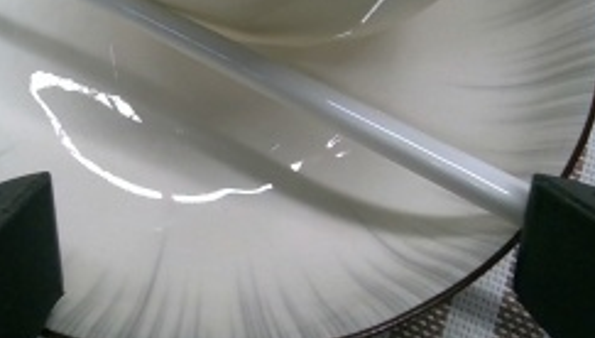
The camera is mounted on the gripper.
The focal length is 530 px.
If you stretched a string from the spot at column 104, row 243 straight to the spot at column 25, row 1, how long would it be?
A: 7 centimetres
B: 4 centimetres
A
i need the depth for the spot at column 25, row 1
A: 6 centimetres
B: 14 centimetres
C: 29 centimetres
B
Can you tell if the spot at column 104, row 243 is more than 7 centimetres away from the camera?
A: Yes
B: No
A
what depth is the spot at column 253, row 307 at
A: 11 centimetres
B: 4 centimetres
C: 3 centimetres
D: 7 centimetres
A
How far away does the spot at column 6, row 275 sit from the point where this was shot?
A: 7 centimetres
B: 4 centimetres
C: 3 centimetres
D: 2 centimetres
A
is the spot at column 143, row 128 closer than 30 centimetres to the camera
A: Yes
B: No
A
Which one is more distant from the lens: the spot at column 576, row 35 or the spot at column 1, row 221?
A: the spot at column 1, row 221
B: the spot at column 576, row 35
B
